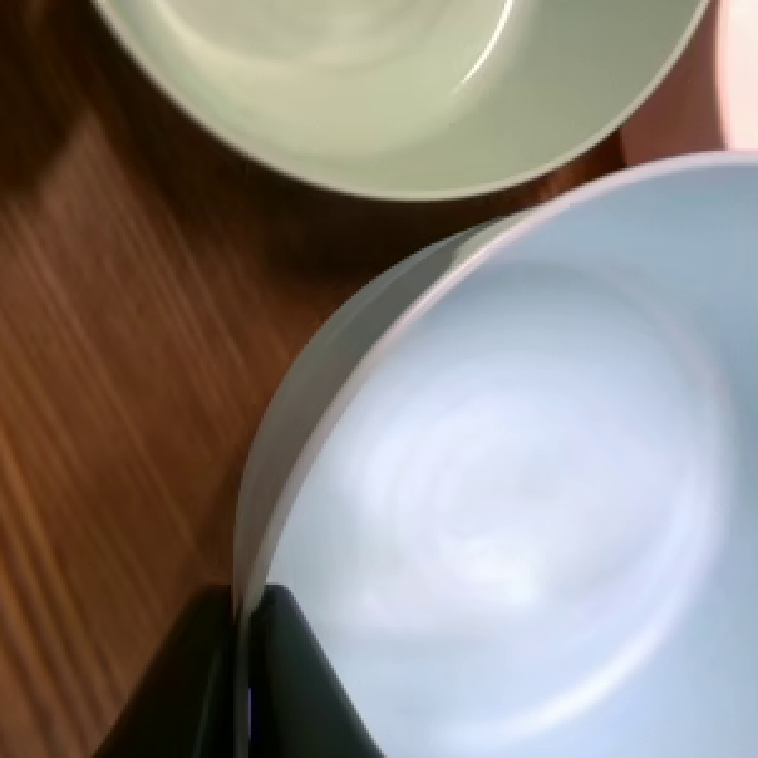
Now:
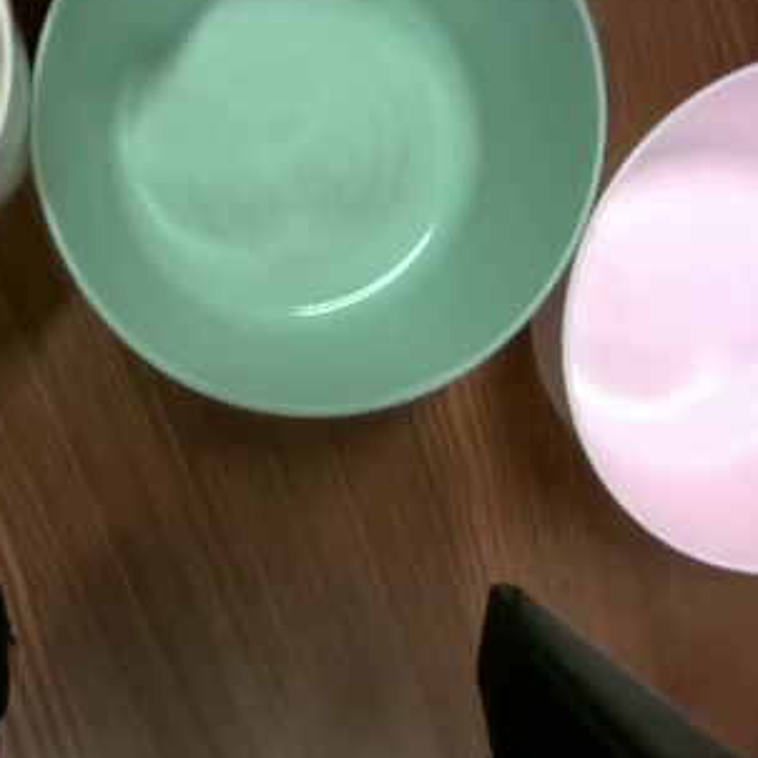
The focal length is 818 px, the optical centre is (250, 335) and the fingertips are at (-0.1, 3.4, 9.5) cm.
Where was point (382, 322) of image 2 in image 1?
[446, 140]
